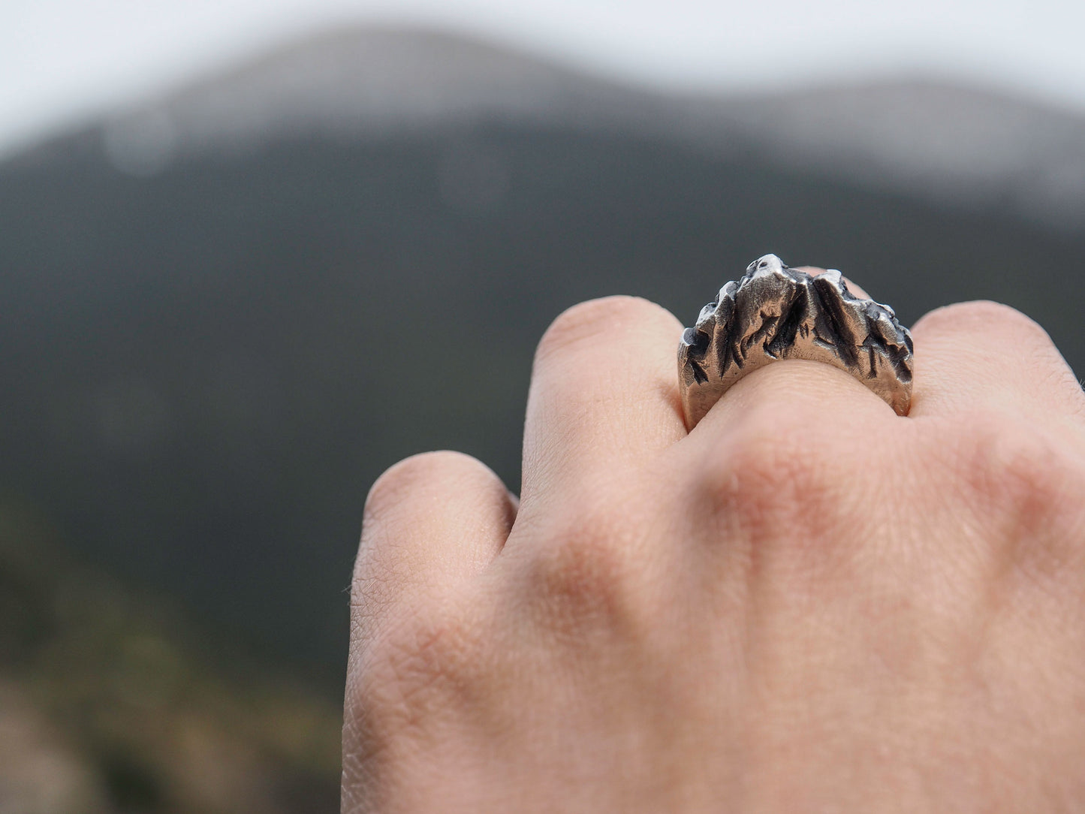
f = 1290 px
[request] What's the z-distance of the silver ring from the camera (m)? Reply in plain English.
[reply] Looking through the camera, the silver ring is about 0.124 metres away.
